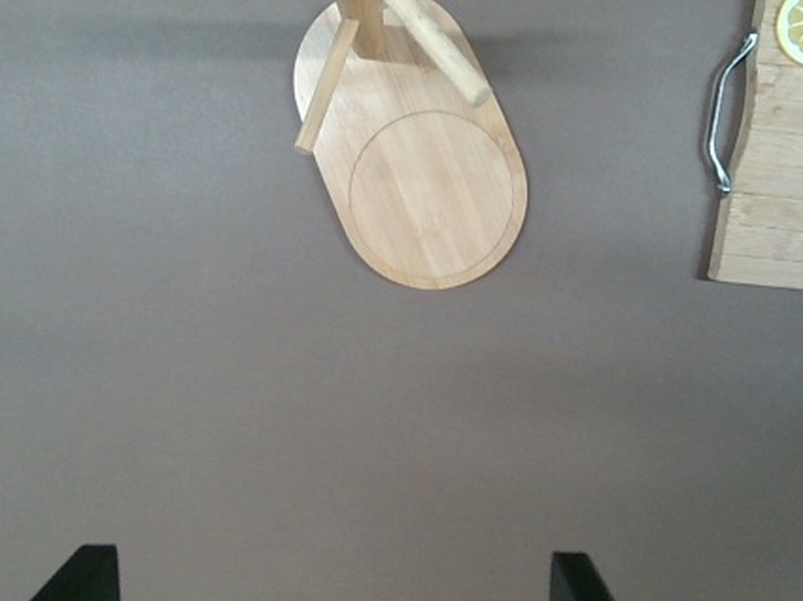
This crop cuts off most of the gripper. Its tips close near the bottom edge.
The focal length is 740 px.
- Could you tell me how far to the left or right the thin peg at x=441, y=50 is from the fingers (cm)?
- My estimate is 3.2 cm right.
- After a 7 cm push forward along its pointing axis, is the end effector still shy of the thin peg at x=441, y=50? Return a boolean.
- true
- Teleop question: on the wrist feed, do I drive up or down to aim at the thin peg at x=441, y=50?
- Up, in the camera frame.
